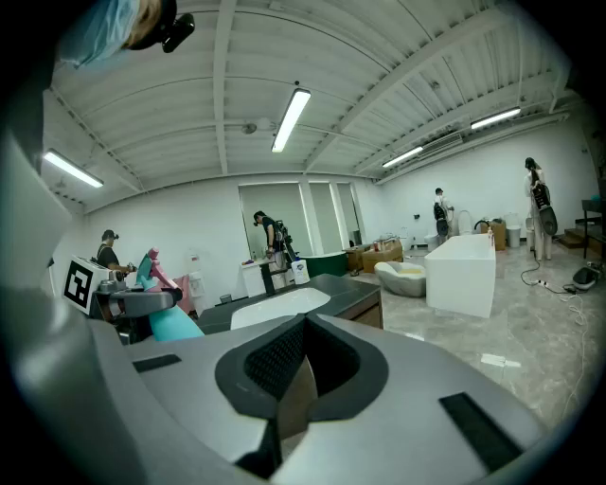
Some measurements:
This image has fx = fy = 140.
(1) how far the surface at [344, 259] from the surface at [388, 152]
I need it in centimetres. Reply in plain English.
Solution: The straight-line distance between the surface at [344, 259] and the surface at [388, 152] is 288.1 centimetres.
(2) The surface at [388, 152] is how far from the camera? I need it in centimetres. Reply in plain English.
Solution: The distance from the camera to the surface at [388, 152] is 286.5 centimetres.
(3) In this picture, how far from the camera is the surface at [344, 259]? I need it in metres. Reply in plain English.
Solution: The camera is separated from the surface at [344, 259] by 3.331 metres.
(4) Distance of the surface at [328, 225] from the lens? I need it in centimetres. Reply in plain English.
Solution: The surface at [328, 225] sits 392.9 centimetres from the camera.
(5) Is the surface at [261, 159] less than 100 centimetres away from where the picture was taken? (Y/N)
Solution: N
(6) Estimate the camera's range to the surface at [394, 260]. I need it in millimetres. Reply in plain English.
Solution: The surface at [394, 260] appears at a camera distance of 2786 millimetres.
